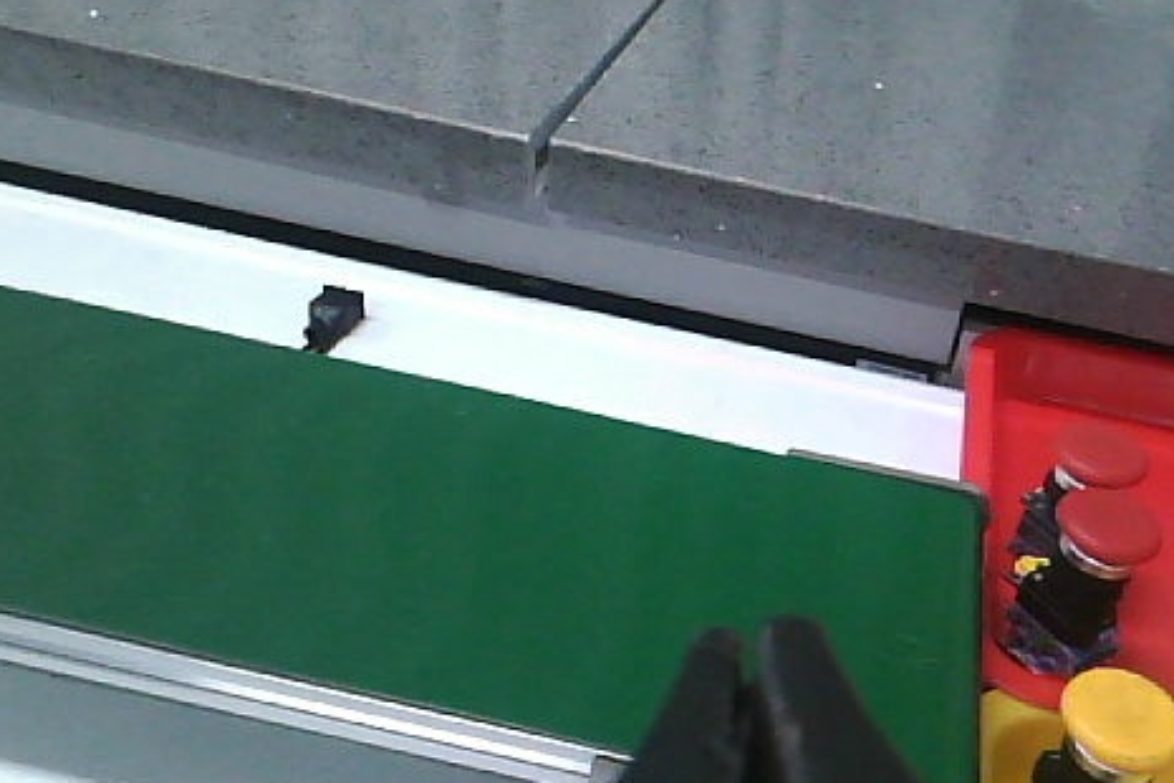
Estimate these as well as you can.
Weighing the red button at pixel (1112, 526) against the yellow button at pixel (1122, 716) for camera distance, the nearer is the yellow button.
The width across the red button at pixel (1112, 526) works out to 3.5 cm.
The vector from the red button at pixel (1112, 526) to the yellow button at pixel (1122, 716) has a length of 8.7 cm.
